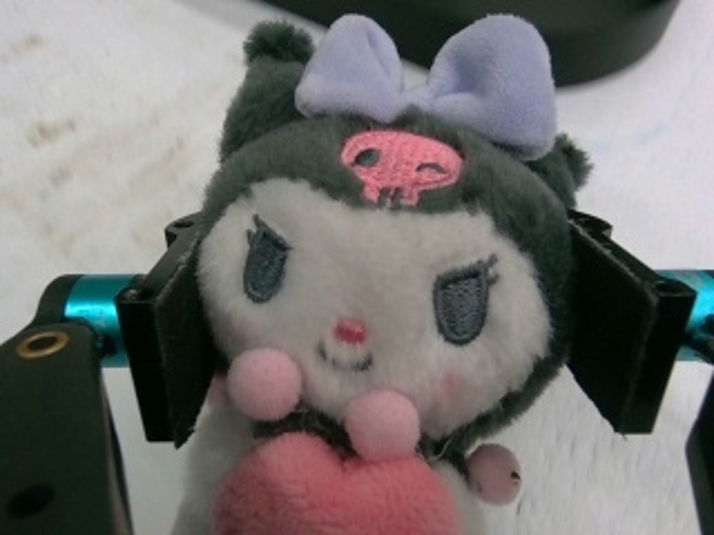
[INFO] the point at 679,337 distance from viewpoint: 77 millimeters
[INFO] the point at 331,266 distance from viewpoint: 74 millimeters
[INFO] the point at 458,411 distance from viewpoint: 77 millimeters
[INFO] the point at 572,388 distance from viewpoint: 146 millimeters
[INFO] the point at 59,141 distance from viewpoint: 209 millimeters
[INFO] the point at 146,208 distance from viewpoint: 187 millimeters
